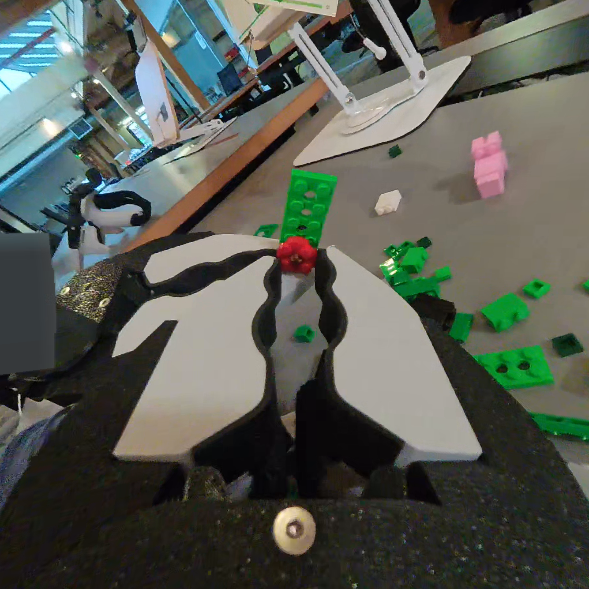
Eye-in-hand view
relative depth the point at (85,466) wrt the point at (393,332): -2.7 centimeters
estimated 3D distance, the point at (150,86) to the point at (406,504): 121.3 centimeters
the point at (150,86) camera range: 100.2 centimeters
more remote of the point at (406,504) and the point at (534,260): the point at (534,260)
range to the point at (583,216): 17.8 centimeters
